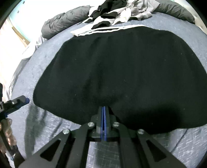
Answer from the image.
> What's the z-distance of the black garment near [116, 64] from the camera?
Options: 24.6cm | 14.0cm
14.0cm
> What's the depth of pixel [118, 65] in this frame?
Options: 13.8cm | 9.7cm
13.8cm
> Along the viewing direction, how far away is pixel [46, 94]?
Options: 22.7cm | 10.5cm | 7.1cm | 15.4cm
15.4cm
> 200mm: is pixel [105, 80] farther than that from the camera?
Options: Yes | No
No
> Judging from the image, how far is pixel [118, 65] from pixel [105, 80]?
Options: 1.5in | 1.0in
1.5in
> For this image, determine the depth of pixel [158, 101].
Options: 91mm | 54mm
91mm
